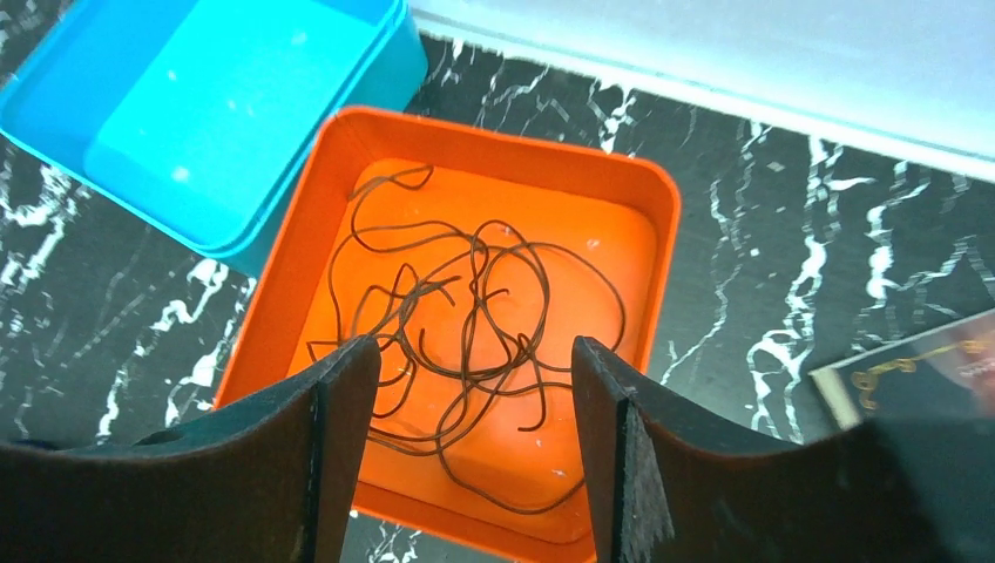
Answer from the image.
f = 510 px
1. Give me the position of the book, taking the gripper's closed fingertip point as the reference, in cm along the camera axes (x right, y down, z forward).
(21.2, 2.5, 9.3)
